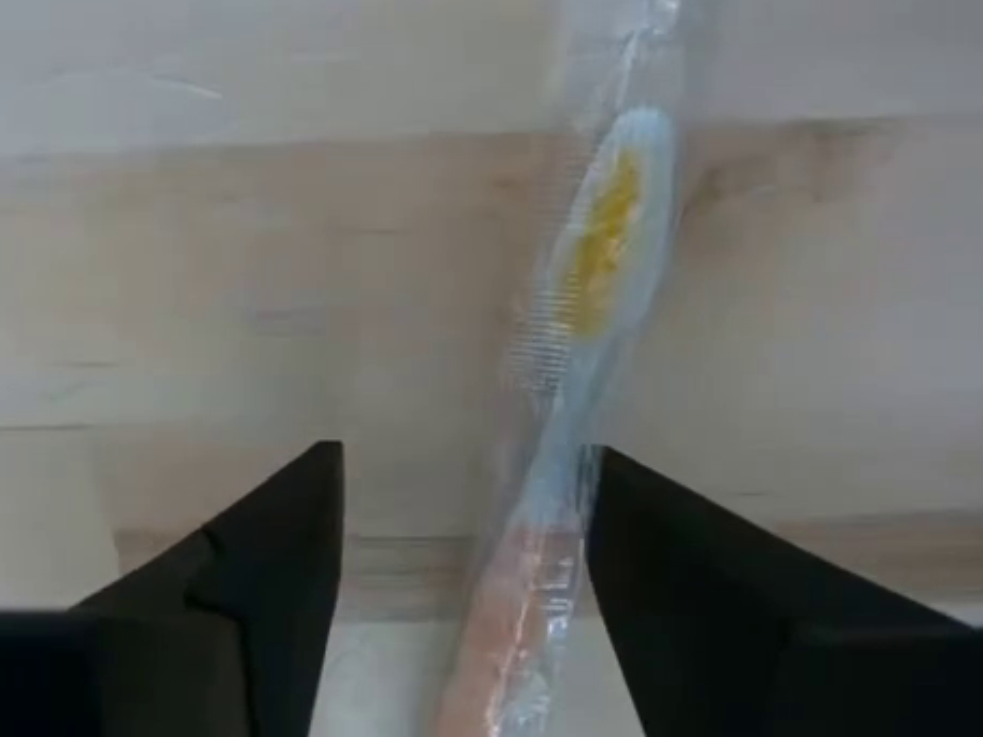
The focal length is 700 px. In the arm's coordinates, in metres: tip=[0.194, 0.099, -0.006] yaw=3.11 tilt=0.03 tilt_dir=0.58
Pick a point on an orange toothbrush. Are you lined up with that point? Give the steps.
Orange toothbrush: pixel (580, 393)
Where the gripper would land: (459, 445)
Offset right in the picture ≈ 0.019 m
Offset up in the picture ≈ 0.010 m
Picture right, in the arm's axes = (cos(yaw), sin(yaw)) = (cos(3.11), sin(3.11)) = (-1.000, 0.032)
Picture up, in the arm's axes = (-sin(yaw), cos(yaw)) = (-0.032, -1.000)
Move = offset right × picture right + offset up × picture up = 0.019 × (-1.000, 0.032) + 0.010 × (-0.032, -1.000) = (-0.019, -0.009) m
New position = tip + move = (0.194, 0.099) + (-0.019, -0.009) = (0.175, 0.090) m
Length of the move = √((-0.019)² + (-0.009)²) = 0.021 m
Lined up (within 0.02 m)? 0.021 ≥ 0.02, so no
